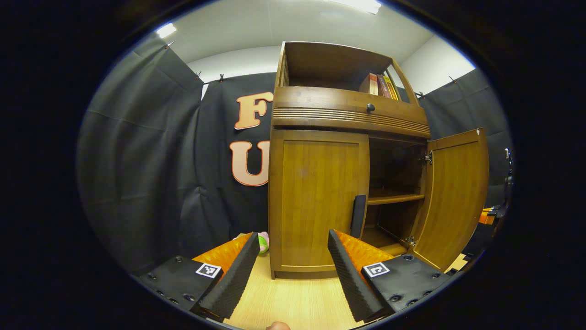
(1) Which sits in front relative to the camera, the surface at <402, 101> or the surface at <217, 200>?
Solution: the surface at <402, 101>
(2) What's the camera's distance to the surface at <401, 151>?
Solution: 0.539 meters
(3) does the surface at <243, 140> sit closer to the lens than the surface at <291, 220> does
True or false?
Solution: false
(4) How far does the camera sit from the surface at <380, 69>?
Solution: 0.569 meters
